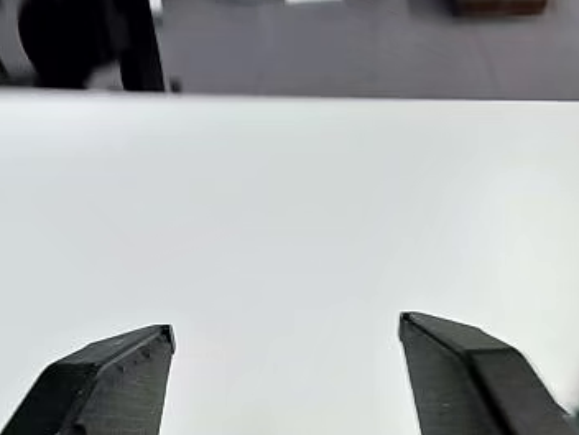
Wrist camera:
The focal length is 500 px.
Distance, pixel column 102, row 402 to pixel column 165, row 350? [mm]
about 31 mm
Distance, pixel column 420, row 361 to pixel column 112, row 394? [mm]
about 53 mm
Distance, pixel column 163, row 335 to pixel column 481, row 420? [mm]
about 60 mm
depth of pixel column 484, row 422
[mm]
about 62 mm
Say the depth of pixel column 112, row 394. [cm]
about 7.0 cm
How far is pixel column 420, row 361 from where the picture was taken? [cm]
about 8.8 cm
